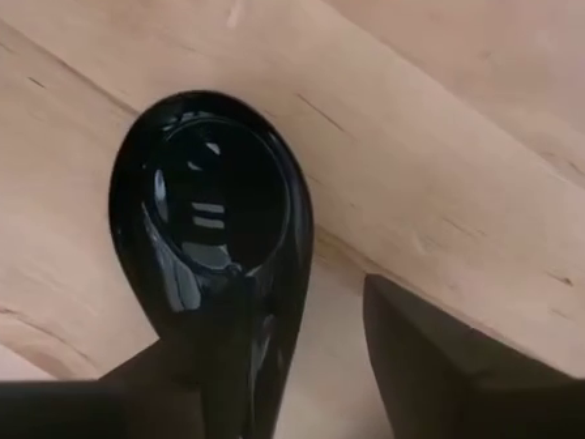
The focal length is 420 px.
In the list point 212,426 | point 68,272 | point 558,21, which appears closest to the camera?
point 212,426

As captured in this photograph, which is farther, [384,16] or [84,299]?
[84,299]

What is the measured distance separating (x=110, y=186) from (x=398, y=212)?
0.07 metres

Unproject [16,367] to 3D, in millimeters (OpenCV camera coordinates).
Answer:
(-93, 50, 136)

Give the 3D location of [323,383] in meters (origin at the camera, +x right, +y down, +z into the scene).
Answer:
(0.009, 0.049, 0.126)

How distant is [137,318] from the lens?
126 millimetres

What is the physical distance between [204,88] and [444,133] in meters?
0.06

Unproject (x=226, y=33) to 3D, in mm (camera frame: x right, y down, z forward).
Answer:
(-16, -45, 101)

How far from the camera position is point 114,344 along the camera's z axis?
130 mm

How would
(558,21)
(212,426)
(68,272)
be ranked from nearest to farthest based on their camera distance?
(212,426) < (558,21) < (68,272)

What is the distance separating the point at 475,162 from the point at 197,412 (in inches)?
3.37

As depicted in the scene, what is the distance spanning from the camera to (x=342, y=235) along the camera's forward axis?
0.11 meters

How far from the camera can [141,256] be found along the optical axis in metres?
0.10

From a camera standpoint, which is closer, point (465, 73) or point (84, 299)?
point (465, 73)

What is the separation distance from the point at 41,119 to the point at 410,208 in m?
0.10

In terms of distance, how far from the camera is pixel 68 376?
0.14m

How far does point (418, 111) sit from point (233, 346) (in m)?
0.07

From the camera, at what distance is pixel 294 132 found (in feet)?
0.35

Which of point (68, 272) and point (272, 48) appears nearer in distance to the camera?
point (272, 48)

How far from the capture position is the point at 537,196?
0.11 metres

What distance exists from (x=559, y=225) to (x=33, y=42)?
141mm

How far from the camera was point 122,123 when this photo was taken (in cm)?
10.9

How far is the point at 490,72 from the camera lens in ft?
0.32
